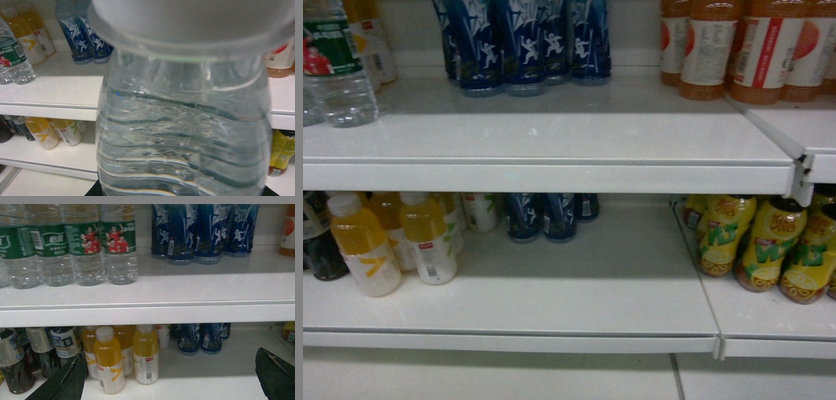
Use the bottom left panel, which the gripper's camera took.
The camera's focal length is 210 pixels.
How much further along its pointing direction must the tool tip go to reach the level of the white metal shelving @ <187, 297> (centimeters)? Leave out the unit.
25
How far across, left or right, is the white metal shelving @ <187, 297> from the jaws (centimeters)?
right: 6
